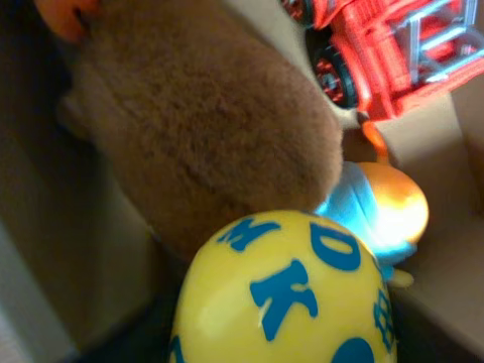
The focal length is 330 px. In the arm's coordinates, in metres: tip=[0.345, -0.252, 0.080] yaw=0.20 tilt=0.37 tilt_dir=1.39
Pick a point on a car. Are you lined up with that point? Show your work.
Car: pixel (407, 49)
Spot straight below the gripper: (274, 298)
Error right in the image ≈ 0.052 m
Error up in the image ≈ 0.079 m
Image right, in the arm's axes = (cos(yaw), sin(yaw)) = (cos(0.20), sin(0.20)) = (0.980, 0.199)
Image up, in the arm's axes = (-sin(yaw), cos(yaw)) = (-0.199, 0.980)
Move = error right × image right + error up × image up = 0.052 × (0.980, 0.199) + 0.079 × (-0.199, 0.980) = (0.035, 0.088) m
Goal = tip + move = (0.345, -0.252) + (0.035, 0.088) = (0.380, -0.164) m
Length of the move = √(0.035² + 0.088²) = 0.095 m
Lined up (within 0.02 m)? 0.095 ≥ 0.02, so no
